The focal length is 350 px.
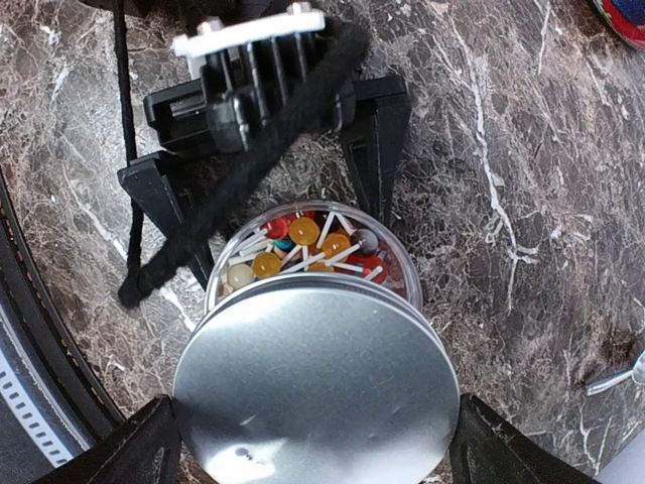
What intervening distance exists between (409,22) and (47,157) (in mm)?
280

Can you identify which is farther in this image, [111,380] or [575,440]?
[575,440]

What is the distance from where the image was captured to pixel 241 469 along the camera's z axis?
8.6cm

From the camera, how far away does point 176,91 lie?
0.432 ft

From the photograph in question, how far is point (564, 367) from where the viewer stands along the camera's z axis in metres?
0.25

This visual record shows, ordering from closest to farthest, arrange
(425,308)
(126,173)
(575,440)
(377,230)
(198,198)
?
(126,173), (377,230), (198,198), (425,308), (575,440)

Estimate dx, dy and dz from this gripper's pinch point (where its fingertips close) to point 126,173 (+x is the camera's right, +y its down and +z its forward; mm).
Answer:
(-80, -81, 37)

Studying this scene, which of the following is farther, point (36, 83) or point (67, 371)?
point (67, 371)

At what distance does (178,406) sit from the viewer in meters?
0.09

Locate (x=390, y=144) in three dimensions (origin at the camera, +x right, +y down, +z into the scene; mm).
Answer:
(37, -46, 156)

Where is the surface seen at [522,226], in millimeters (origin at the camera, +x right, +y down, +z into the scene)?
(160, -13, 231)

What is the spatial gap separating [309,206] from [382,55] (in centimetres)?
12.4

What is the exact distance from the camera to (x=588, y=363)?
25.6 centimetres

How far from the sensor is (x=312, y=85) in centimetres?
6.4

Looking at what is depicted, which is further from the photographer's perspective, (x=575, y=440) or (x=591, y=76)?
(x=575, y=440)

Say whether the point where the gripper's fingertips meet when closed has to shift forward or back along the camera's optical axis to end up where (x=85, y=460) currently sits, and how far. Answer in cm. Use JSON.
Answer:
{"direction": "back", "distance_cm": 3.9}

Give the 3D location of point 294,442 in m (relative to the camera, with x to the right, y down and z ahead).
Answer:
(-0.005, 0.055, 0.085)

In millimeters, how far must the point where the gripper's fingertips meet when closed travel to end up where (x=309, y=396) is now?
15

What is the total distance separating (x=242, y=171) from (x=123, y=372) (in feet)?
0.76

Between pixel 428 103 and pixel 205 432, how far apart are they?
0.23 metres

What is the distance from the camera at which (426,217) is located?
224 mm

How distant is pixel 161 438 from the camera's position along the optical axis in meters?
0.08

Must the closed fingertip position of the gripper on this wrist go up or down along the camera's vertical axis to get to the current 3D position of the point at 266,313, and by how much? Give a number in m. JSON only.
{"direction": "up", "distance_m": 0.035}

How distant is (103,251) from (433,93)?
0.829 ft

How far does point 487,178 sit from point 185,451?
12.29 inches

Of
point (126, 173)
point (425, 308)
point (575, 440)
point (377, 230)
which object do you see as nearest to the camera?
point (126, 173)

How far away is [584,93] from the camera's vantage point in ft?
0.73
